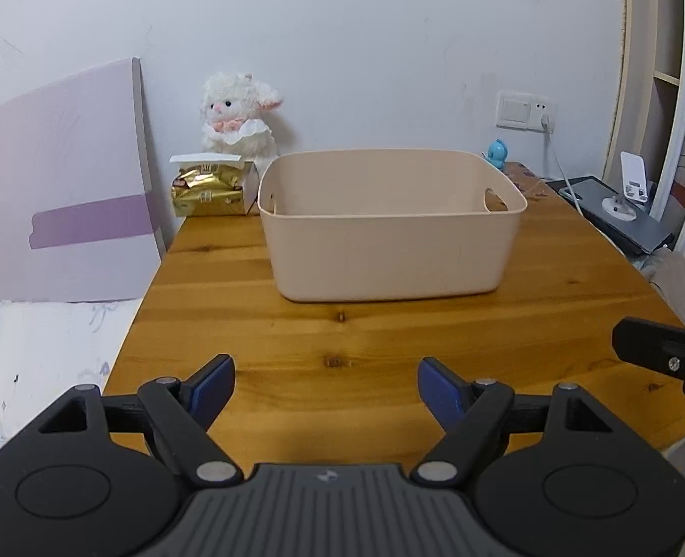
Find the distance between pixel (403, 319) and the camera.
Roughly 0.412m.
How far does pixel (437, 220) lie from the point of view of this shot?
Roughly 0.347m.
Can you tell me which is farther away, pixel (88, 271) or pixel (242, 5)?
Pixel (88, 271).
In this image, is pixel (367, 199) over 0.2m away from the camera? Reply YES or NO.
YES.
Depth reading at pixel (459, 2)?
Roughly 0.615m.
